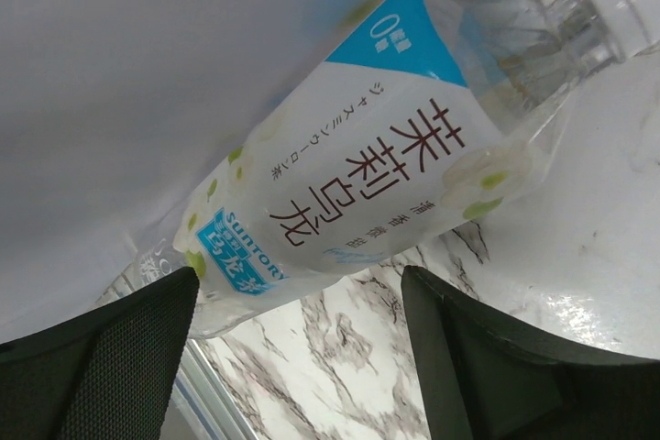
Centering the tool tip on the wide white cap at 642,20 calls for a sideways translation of 90 mm to the right.
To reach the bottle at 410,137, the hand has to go right.
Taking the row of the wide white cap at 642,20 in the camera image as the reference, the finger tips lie below it.
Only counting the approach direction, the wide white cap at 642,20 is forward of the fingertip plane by 23 mm.
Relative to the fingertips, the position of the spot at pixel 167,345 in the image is lower.
